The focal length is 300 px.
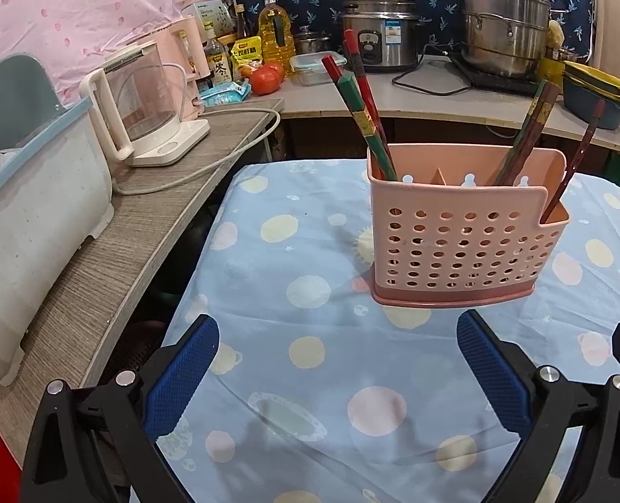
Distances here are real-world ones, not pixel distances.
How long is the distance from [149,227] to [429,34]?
1.141m

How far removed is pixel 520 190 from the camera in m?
0.164

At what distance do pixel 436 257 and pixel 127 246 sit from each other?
354mm

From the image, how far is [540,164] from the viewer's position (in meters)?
0.205

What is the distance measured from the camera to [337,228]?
1.236 ft

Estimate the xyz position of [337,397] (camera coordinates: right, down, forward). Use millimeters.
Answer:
(21, 128, 235)

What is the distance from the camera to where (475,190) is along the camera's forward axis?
0.173m

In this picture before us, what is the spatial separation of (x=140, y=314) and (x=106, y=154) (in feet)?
1.148

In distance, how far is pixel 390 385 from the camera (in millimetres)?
233

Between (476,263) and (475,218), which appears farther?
(476,263)

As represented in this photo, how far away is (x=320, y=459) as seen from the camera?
0.650ft

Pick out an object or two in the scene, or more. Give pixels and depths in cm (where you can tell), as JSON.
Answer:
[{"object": "rice cooker", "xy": [380, 36], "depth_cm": 65.4}, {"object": "pink perforated utensil caddy", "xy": [463, 238], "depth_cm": 20.9}, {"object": "white bin", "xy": [8, 223]}, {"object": "blue dotted tablecloth", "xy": [316, 348], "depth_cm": 27.1}, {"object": "glass kettle", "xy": [143, 108]}, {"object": "steel pot", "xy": [502, 27], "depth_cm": 45.9}]

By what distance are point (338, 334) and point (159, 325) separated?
1.432 ft

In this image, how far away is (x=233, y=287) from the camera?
338 millimetres

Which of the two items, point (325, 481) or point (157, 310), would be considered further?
point (157, 310)

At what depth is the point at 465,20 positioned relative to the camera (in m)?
0.538

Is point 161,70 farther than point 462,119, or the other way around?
point 462,119

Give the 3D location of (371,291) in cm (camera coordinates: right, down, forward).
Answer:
(6.4, 4.2, 30.4)
